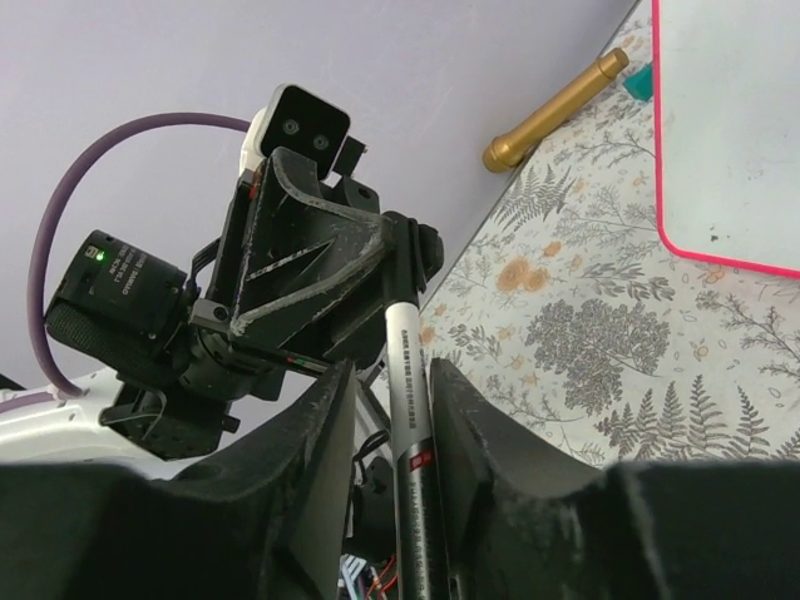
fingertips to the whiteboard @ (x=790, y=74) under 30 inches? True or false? True
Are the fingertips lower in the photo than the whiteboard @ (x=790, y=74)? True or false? True
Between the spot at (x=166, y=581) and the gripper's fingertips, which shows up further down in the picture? The spot at (x=166, y=581)
